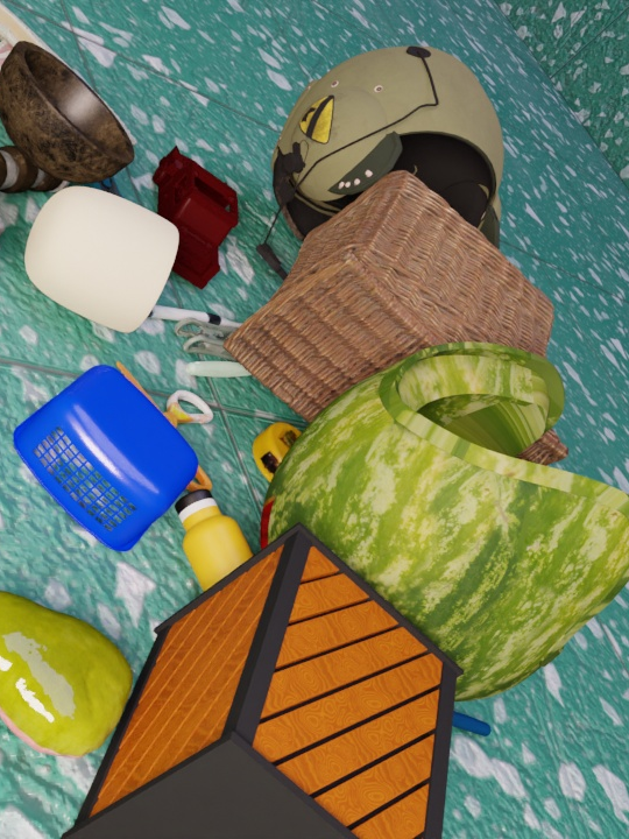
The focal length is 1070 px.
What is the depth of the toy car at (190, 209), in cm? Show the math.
Edge pixels: (195, 162), (195, 287)
Real span ≈ 12.0 cm
Apparent span = 287 - 162 = 125 px
Depth = focal length · real span / apparent span = 1070 · 12.0 / 125 = 102.7 cm
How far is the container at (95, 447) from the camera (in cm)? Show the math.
Edge pixels: (50, 399), (164, 513)
Real span ≈ 11.1 cm
Apparent span = √((164 - 50)² + (513 - 399)²) = 161 px
Depth = focal length · real span / apparent span = 1070 · 11.1 / 161 = 73.8 cm
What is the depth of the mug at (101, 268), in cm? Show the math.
Edge pixels: (32, 224), (164, 286)
Real span ≈ 11.4 cm
Apparent span = √((164 - 32)² + (286 - 224)²) = 146 px
Depth = focal length · real span / apparent span = 1070 · 11.4 / 146 = 83.5 cm
